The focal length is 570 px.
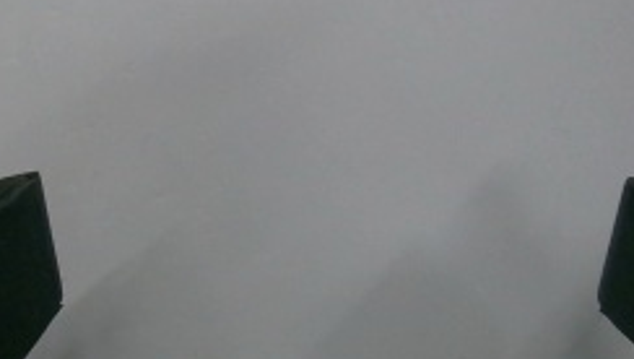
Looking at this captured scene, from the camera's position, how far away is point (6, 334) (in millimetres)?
73

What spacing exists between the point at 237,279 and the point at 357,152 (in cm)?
4.0

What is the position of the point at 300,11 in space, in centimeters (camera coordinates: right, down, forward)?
(-0.5, -4.3, 14.9)

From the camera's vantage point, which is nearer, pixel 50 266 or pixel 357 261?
pixel 50 266

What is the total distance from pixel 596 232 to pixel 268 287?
7.2cm

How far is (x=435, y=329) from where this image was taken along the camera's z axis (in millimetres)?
113

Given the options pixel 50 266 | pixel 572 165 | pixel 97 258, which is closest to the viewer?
pixel 50 266

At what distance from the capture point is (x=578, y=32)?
154 millimetres

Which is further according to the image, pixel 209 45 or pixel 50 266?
pixel 209 45

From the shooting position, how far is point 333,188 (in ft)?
0.41

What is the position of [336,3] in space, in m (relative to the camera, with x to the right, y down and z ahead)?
(0.005, -0.046, 0.151)

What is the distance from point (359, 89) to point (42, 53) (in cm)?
7.8

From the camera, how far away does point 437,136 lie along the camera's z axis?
0.14 m

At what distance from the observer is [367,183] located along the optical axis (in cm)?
12.7

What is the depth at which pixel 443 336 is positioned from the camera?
0.11 metres

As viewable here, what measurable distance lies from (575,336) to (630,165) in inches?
1.78

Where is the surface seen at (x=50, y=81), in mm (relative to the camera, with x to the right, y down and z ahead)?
(-63, -23, 132)

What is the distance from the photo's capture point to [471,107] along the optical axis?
0.14m

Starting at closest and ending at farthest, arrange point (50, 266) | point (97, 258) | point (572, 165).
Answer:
point (50, 266) → point (97, 258) → point (572, 165)

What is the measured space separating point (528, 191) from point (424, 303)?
37 millimetres

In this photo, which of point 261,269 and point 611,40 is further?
point 611,40

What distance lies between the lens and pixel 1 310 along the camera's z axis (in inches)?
2.82
